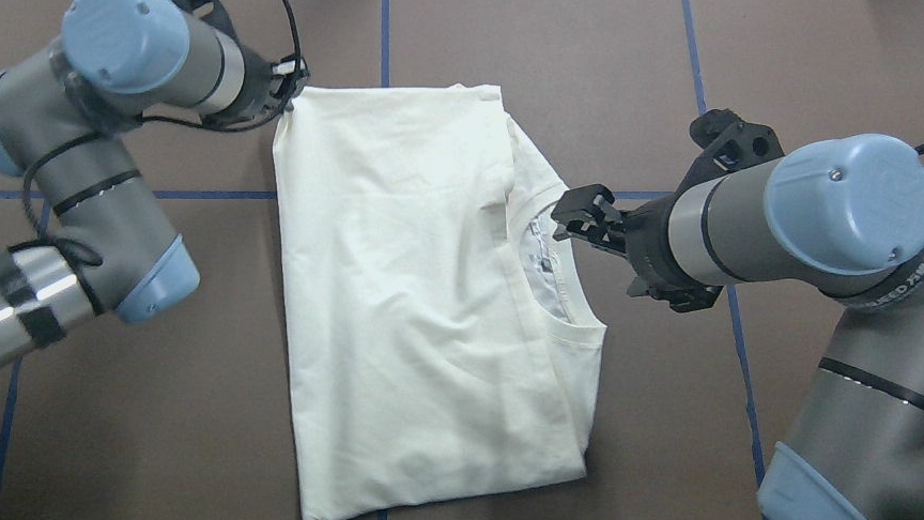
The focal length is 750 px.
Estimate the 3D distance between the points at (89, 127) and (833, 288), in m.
0.53
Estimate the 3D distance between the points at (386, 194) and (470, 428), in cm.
29.4
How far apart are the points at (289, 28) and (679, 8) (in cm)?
52.1
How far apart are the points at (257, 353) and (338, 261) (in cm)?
13.7
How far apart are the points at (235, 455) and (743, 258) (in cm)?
54.2
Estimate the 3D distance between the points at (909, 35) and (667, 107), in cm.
34.9
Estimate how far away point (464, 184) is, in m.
0.90
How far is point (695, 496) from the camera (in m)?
0.78
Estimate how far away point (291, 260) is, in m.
0.83
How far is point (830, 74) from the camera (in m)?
0.97
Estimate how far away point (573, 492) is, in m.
0.78
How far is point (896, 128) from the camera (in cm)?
93.6
